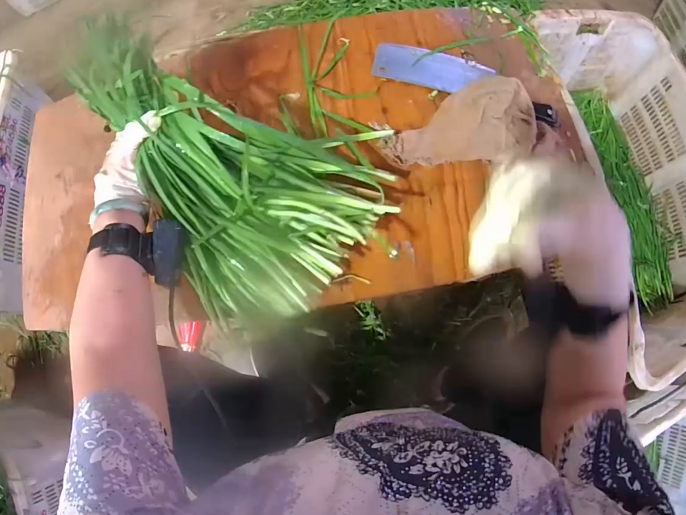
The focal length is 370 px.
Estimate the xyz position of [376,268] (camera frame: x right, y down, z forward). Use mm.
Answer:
(39, 12, 430)

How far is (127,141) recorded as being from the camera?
341mm

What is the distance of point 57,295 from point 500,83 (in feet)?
2.233

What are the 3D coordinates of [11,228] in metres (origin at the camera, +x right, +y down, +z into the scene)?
(-0.726, -0.044, 0.585)

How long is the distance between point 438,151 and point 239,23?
82.0 centimetres

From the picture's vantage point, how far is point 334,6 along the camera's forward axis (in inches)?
33.38

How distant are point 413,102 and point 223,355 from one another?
647 mm

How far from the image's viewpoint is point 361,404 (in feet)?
2.454

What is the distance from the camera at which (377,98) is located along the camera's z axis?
45.6cm

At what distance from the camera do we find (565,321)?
0.300 meters

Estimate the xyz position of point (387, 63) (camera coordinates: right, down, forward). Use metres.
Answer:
(0.068, -0.260, 0.459)

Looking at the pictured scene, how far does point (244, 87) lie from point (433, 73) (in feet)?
0.865

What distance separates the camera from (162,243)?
34.6cm

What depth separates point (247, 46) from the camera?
470 millimetres

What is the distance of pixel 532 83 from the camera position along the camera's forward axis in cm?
46.6

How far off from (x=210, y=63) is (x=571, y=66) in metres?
0.807

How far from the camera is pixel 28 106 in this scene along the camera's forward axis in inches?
24.65
